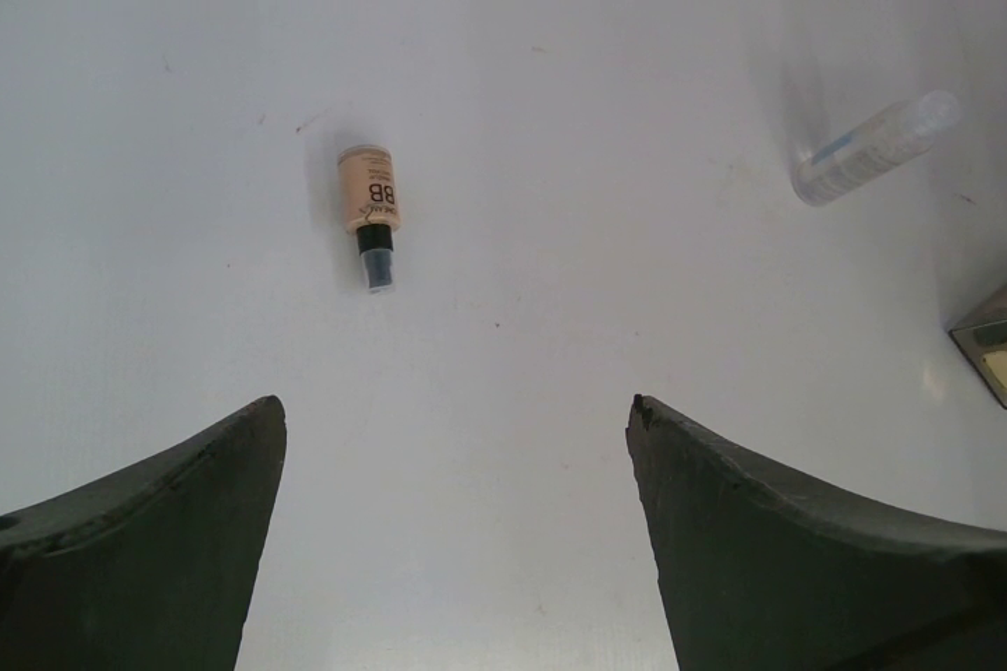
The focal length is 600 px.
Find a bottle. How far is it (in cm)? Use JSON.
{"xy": [897, 133], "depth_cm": 41.1}
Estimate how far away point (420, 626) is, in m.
0.38
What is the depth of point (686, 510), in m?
0.11
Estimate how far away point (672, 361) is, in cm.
44.6
